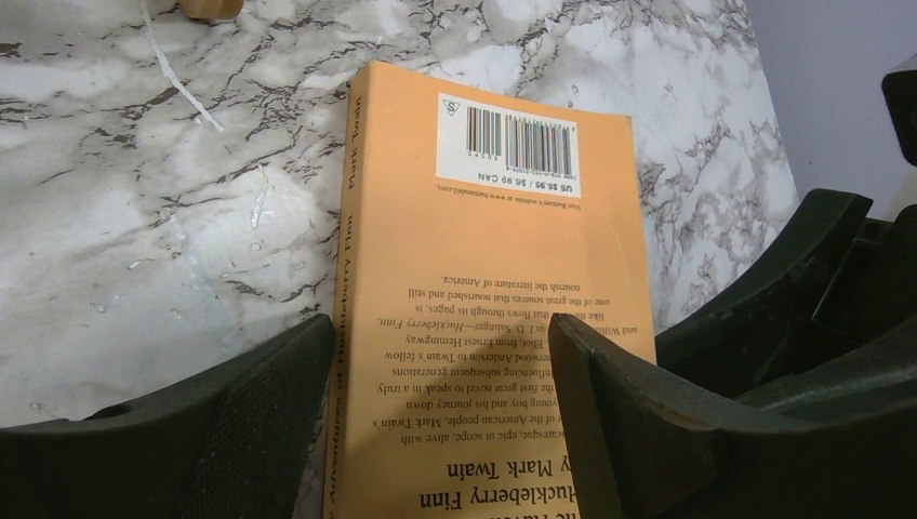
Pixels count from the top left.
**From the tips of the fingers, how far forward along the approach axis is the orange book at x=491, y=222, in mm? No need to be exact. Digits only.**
33

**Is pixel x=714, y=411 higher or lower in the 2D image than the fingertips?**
lower

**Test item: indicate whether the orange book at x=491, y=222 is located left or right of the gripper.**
right

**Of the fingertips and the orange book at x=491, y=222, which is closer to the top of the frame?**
the orange book at x=491, y=222

